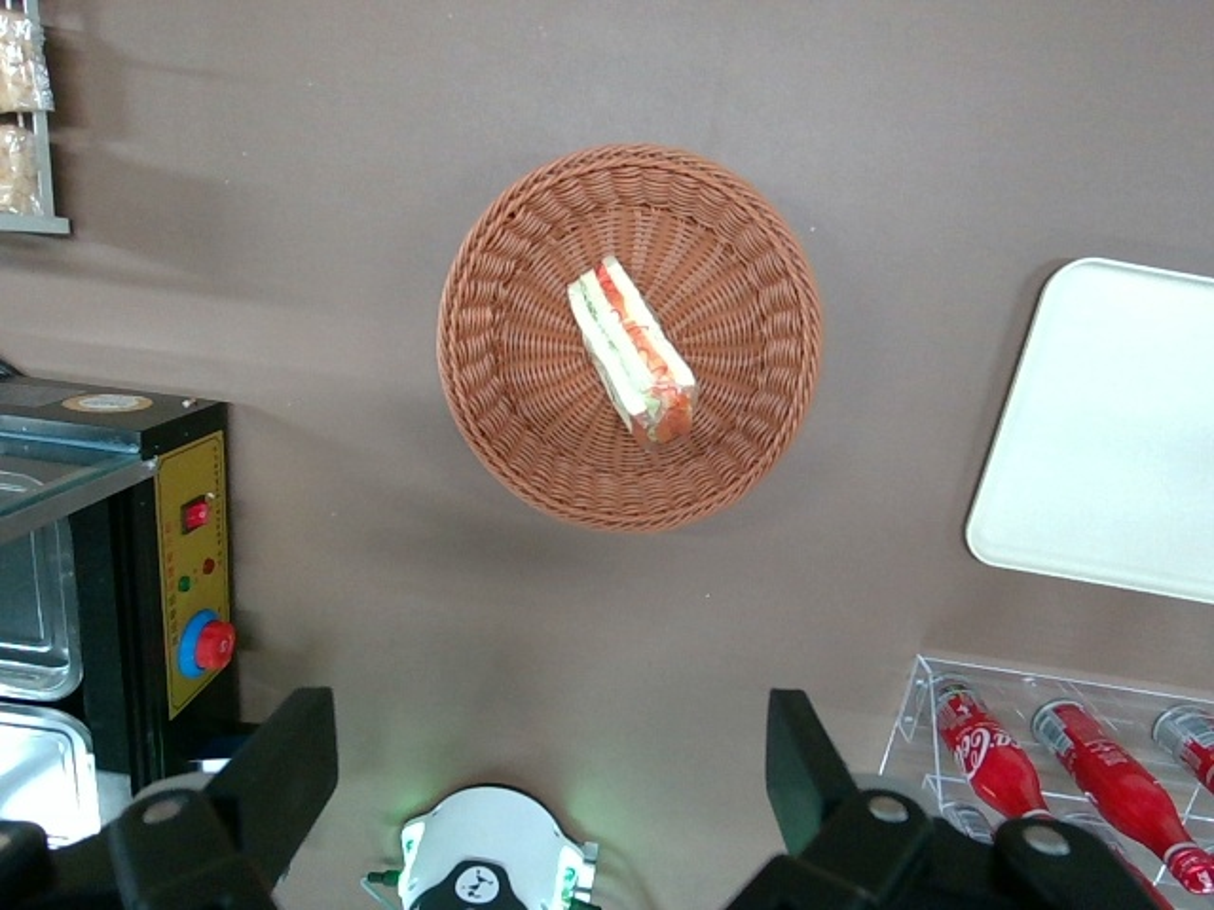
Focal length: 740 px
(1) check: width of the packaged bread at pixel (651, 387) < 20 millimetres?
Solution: No
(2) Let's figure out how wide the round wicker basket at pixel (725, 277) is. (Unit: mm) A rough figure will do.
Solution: 289 millimetres
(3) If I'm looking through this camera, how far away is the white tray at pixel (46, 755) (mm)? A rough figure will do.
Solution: 600 millimetres
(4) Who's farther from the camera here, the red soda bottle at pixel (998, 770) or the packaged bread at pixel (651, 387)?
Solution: The red soda bottle
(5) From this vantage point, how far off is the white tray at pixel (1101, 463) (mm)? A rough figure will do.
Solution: 623 millimetres
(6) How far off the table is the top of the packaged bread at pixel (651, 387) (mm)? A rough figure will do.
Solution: 132 millimetres
